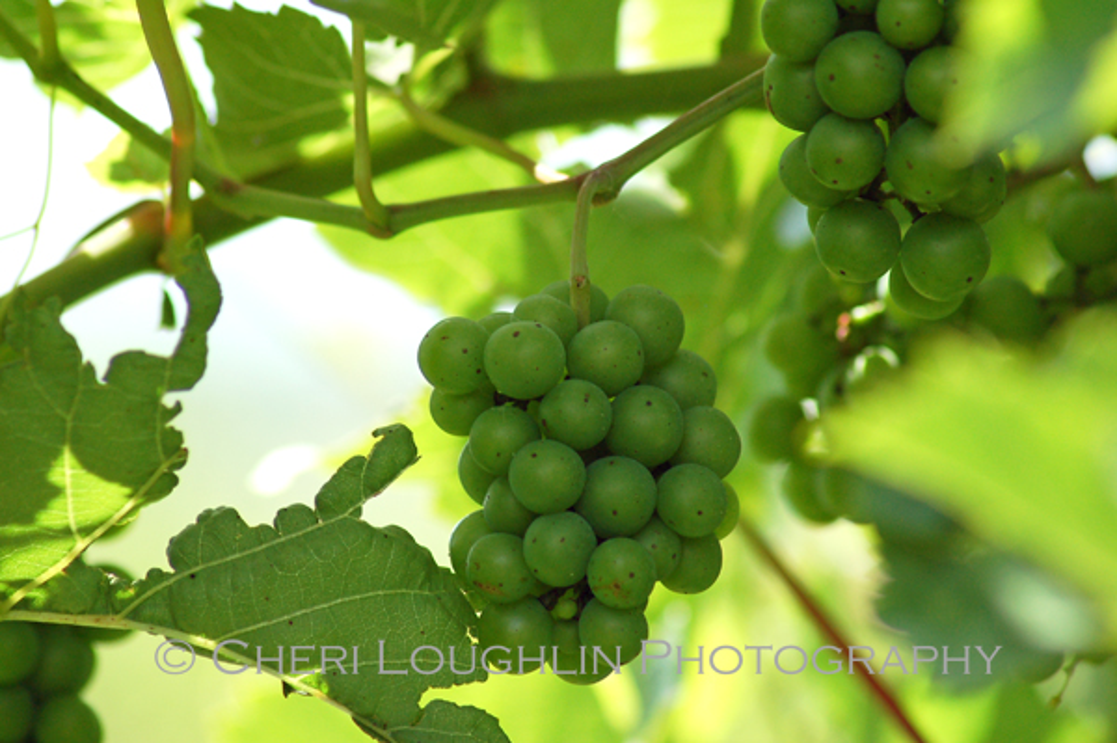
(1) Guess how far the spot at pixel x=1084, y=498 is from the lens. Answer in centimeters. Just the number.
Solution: 14
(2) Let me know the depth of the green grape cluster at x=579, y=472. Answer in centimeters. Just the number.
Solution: 25
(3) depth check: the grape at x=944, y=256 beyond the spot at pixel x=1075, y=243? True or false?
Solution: False
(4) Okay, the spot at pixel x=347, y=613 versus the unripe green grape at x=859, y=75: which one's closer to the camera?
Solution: unripe green grape at x=859, y=75
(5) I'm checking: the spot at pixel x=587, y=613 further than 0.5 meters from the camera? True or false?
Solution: False
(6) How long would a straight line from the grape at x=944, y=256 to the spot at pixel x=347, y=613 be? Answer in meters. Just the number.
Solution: 0.12
